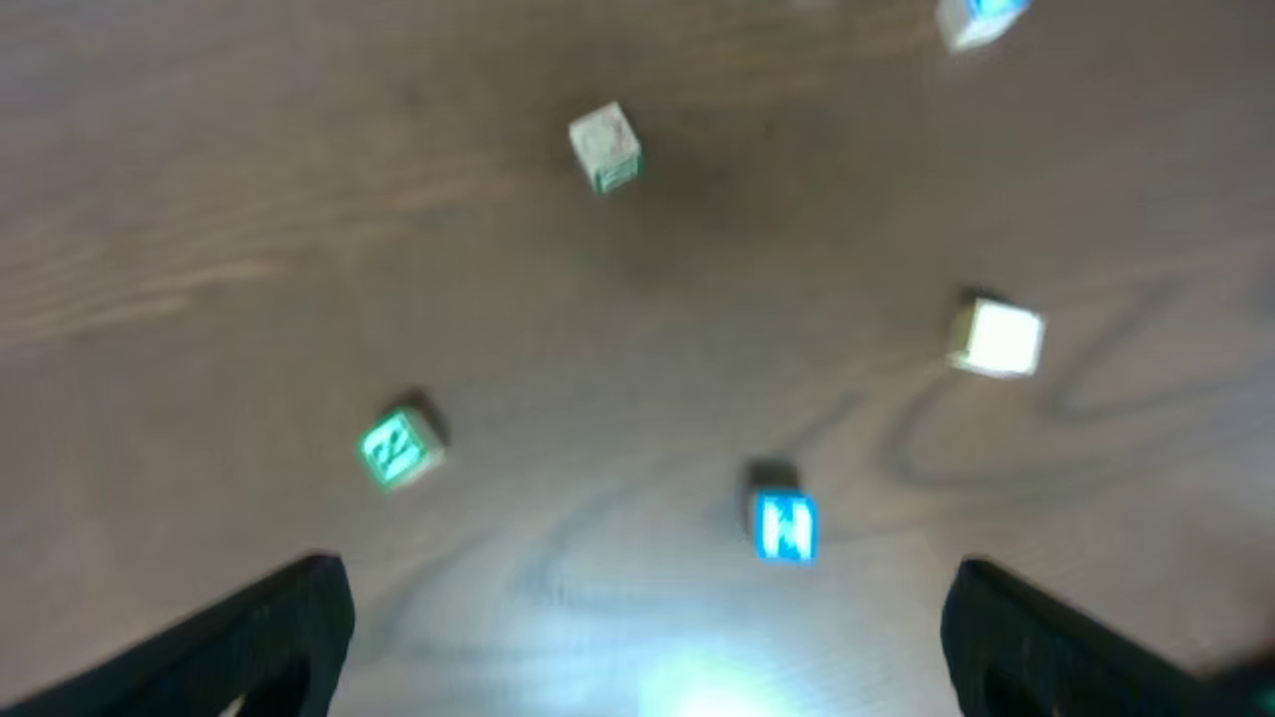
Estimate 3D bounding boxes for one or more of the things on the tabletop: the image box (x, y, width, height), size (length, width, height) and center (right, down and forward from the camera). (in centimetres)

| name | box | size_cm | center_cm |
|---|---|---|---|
| green letter cube | [361, 408, 83, 82] | [3.4, 3.4, 3.1] | [-12.4, 4.9, 35.0] |
| white cube | [948, 297, 96, 81] | [5.8, 3.7, 3.1] | [20.1, -0.9, 34.8] |
| white cube | [570, 102, 71, 91] | [3.5, 3.3, 3.1] | [-1.8, -11.5, 36.3] |

